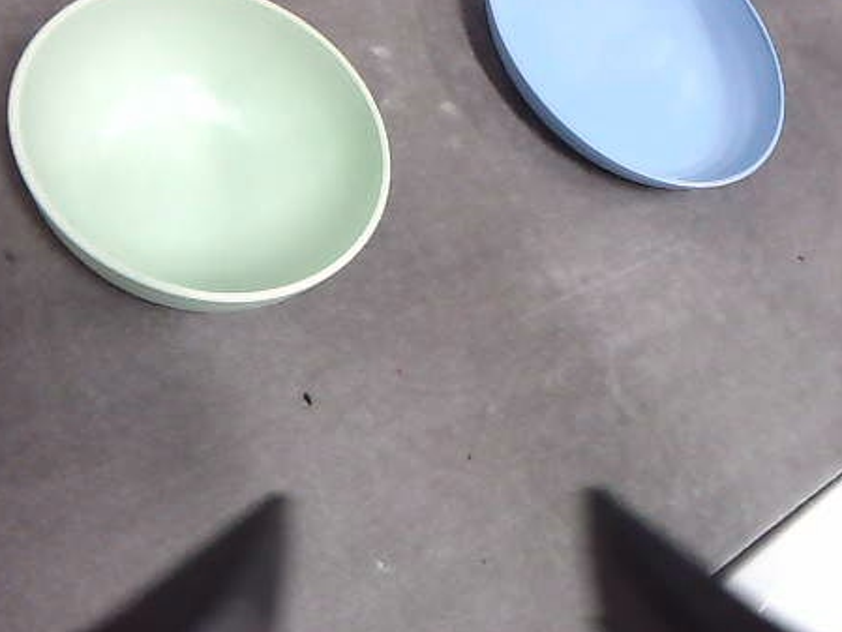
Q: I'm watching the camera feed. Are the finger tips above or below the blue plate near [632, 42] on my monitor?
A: below
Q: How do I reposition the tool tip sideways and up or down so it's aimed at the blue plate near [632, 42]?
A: right 11.4 cm / up 4.3 cm
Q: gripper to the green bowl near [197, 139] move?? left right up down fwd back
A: left 10.3 cm / up 1.2 cm / forward 25.9 cm
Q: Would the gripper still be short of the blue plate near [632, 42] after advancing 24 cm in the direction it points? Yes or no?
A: yes
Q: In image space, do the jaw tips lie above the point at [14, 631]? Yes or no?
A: yes
